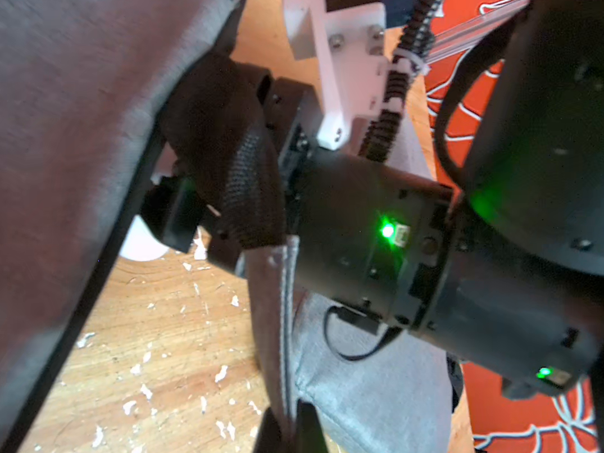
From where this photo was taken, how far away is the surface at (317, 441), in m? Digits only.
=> 0.082
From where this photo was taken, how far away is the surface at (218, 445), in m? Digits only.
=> 0.240
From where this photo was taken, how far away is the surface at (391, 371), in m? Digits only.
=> 0.346
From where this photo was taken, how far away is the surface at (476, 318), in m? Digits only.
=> 0.135
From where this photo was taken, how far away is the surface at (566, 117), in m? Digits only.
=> 0.092
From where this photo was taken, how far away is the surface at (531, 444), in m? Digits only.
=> 0.676
